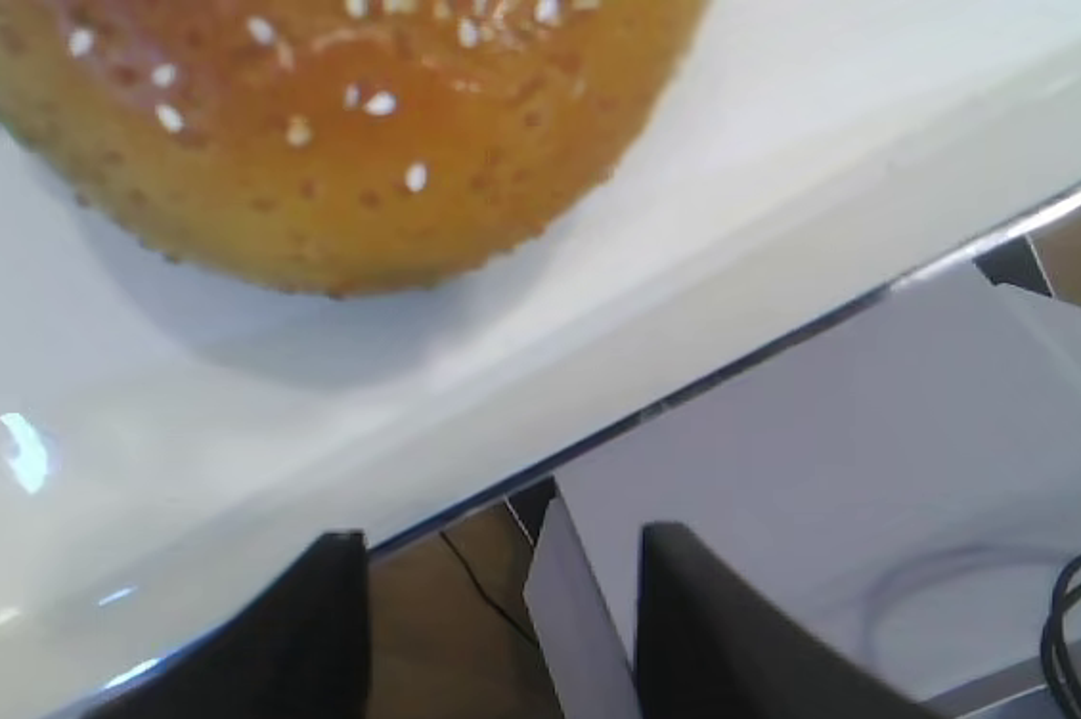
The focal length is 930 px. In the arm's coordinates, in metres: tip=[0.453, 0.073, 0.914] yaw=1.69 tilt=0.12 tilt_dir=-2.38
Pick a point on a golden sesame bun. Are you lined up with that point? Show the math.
Golden sesame bun: pixel (289, 144)
Where the gripper would land: (510, 512)
Offset right in the picture: about -0.021 m
Offset up in the picture: about 0.061 m
Picture right, in the arm's axes = (cos(yaw), sin(yaw)) = (cos(1.69), sin(1.69)) = (-0.119, 0.993)
Picture up, in the arm's axes = (-sin(yaw), cos(yaw)) = (-0.993, -0.119)
Move = offset right * picture right + offset up * picture up = -0.021 * (-0.119, 0.993) + 0.061 * (-0.993, -0.119) = (-0.058, -0.028) m
Goal = tip + move = (0.453, 0.073) + (-0.058, -0.028) = (0.395, 0.045) m
Length of the move = sqrt((-0.058)^2 + (-0.028)^2) = 0.064 m
Lined up (within 0.02 m)? 0.064 >= 0.02, so no
